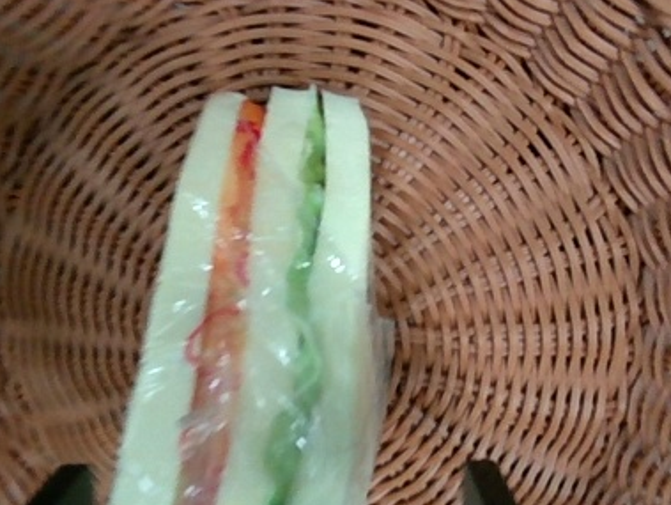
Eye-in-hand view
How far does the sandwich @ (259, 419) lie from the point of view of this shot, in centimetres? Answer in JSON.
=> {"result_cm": 13.7}
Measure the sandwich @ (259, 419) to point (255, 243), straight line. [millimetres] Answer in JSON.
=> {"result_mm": 40}
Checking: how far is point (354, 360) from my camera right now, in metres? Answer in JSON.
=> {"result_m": 0.153}
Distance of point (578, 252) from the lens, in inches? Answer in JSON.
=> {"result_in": 8.1}
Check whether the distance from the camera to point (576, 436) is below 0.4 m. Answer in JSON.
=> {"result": true}
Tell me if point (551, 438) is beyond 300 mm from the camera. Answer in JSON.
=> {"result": false}
